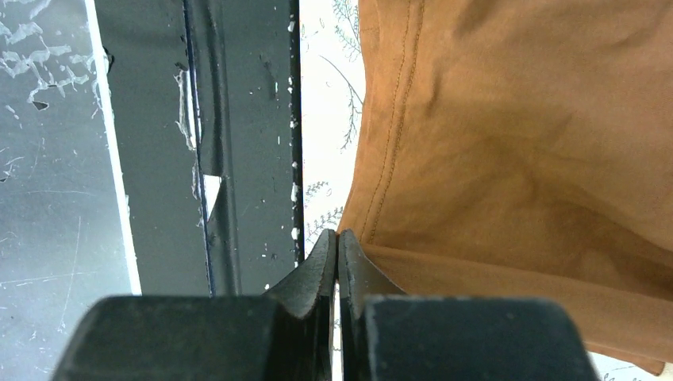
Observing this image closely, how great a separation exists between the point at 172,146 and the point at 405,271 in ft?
0.511

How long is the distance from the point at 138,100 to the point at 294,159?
10.3 cm

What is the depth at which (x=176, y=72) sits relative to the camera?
0.195 meters

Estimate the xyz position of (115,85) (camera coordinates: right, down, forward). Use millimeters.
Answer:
(-137, -66, 207)

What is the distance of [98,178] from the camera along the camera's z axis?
229mm

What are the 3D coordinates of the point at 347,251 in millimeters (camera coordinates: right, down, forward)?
(2, 19, 113)

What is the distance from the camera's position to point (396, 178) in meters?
0.176

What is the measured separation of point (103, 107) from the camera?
213 mm

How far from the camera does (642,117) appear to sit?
0.149 m

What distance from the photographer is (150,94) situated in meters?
0.203

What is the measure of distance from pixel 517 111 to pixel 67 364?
17.5 cm

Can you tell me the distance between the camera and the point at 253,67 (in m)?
0.187

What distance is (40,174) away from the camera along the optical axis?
0.241 m

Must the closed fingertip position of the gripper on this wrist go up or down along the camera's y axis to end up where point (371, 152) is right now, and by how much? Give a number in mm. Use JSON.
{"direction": "up", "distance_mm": 40}

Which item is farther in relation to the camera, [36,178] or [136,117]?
[36,178]

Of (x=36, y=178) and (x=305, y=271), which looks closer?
(x=305, y=271)

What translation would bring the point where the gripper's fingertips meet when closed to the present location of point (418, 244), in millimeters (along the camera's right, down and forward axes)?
(43, 8, 33)

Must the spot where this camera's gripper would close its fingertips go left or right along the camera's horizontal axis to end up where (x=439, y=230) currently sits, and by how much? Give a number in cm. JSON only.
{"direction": "right", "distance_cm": 5.3}

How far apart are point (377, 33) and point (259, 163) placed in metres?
0.095

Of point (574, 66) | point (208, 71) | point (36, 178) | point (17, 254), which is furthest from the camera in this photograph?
point (17, 254)

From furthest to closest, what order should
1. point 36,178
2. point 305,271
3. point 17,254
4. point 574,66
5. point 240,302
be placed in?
point 17,254, point 36,178, point 574,66, point 305,271, point 240,302

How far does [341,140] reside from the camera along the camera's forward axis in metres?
0.185

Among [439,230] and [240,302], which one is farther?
[439,230]

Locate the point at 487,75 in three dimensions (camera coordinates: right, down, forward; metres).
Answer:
(0.067, -0.054, 0.155)

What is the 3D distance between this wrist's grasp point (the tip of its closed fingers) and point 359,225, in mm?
37

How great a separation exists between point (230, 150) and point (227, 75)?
42 millimetres

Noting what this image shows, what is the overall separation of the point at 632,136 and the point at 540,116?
0.039 m
